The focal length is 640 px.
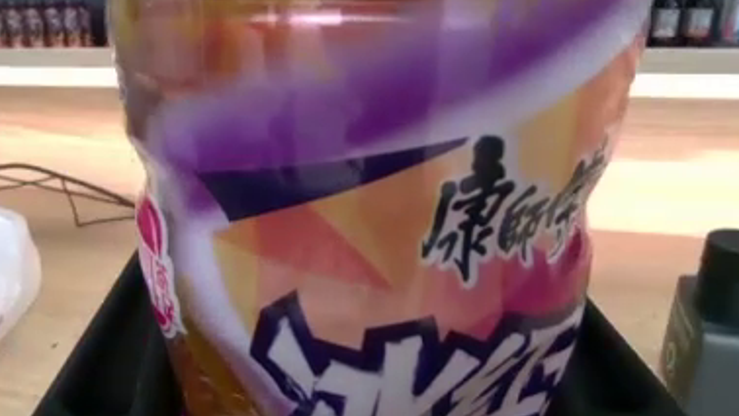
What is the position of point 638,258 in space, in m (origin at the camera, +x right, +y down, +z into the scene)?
(0.243, 0.048, 0.606)

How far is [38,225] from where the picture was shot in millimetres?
630

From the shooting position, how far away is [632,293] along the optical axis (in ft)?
1.807

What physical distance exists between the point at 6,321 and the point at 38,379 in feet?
0.152

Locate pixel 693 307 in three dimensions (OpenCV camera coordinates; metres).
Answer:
(0.151, 0.048, 0.313)

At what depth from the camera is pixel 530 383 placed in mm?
82

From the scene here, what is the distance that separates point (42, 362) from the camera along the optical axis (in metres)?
0.416

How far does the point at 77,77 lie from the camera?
23.21 inches

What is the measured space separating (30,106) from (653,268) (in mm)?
689

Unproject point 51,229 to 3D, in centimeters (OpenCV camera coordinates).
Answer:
(-33.6, 2.2, 62.2)

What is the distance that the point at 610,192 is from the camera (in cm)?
64.7

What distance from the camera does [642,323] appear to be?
512 millimetres

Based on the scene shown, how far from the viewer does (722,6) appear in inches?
66.80

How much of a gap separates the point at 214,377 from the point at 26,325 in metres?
0.459

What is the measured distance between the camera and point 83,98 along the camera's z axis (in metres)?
0.700
